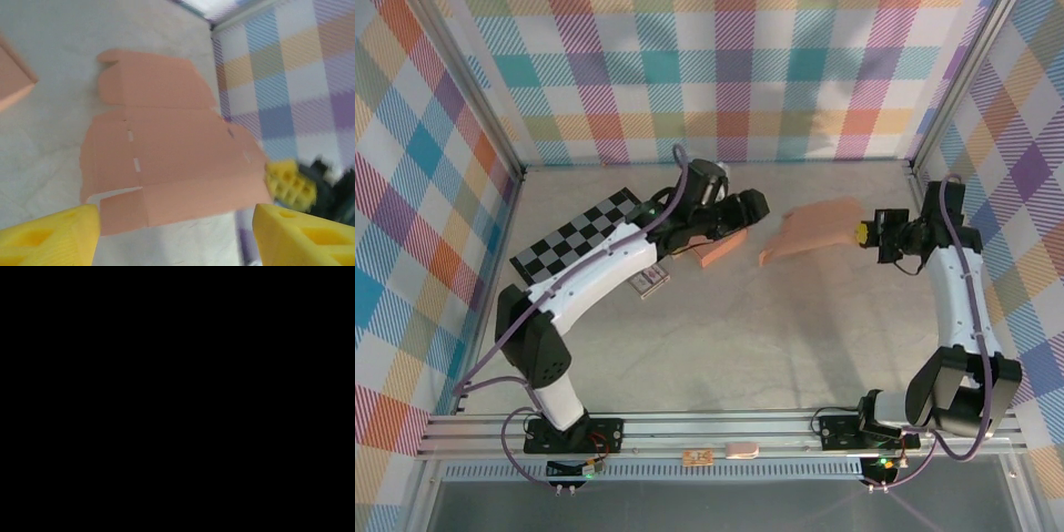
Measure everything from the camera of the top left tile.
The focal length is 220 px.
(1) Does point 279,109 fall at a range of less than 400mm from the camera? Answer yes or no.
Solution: No
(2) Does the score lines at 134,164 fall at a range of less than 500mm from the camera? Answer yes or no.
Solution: Yes
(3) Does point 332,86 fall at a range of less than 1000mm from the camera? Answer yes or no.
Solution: Yes
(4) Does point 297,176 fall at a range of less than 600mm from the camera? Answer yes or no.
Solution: Yes
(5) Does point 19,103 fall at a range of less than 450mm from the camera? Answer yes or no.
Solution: Yes
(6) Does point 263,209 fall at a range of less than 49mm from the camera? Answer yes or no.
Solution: No
